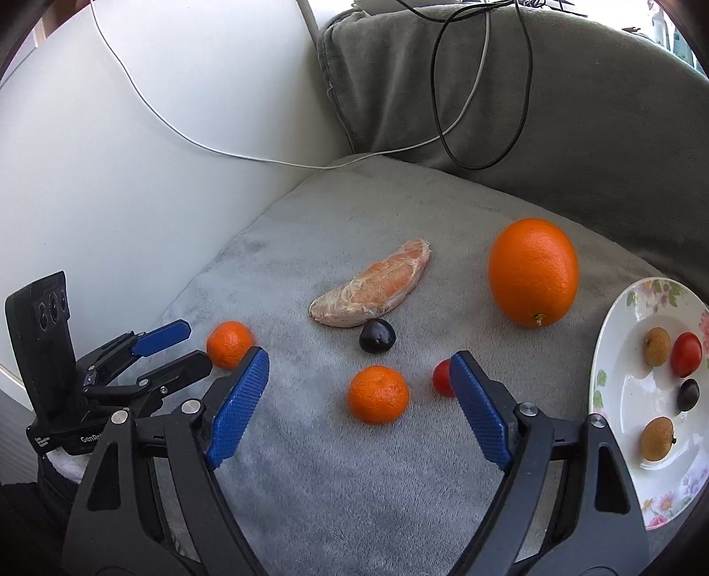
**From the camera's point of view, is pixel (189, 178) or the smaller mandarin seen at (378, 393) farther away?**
pixel (189, 178)

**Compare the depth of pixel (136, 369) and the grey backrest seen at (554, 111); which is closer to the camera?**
grey backrest seen at (554, 111)

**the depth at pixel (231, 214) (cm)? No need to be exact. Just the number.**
31

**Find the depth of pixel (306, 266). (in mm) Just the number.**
251

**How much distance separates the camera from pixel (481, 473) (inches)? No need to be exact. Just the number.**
4

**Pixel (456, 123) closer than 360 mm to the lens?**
yes

